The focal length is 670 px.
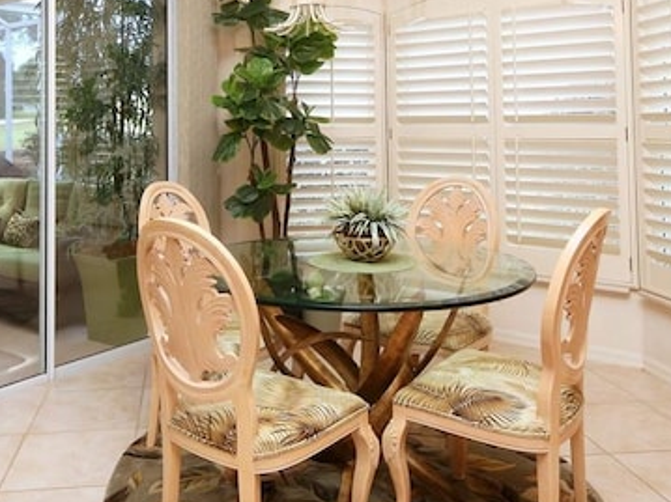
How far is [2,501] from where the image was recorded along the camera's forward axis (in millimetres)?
2240

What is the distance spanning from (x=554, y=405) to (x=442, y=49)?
117 inches

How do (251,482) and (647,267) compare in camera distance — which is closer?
(251,482)

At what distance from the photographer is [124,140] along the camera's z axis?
3930mm

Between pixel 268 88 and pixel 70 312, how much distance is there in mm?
1720

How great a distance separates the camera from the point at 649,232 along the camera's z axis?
371 centimetres

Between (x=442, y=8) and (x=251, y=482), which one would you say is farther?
(x=442, y=8)

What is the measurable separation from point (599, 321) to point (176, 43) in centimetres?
305

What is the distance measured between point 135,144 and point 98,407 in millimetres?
1636

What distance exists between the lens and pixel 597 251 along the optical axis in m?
1.90

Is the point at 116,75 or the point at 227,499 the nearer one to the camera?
the point at 227,499

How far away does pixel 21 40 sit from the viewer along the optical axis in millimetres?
3369

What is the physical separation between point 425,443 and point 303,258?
0.95 meters

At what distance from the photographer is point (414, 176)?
4416 millimetres

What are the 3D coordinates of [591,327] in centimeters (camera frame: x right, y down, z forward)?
(150, 46, 404)

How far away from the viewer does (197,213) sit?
299 centimetres

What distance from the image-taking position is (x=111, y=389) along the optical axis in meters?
3.43

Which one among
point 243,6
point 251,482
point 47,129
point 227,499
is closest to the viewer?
point 251,482

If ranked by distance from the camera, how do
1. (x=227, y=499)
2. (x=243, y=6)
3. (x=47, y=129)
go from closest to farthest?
(x=227, y=499) → (x=47, y=129) → (x=243, y=6)

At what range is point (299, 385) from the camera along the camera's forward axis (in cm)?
199

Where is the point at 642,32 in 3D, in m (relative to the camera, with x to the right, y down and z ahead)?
(1.59, -1.14, 3.67)

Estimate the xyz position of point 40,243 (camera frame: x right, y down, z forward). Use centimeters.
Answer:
(-159, -4, 350)

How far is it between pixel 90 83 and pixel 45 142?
457 millimetres
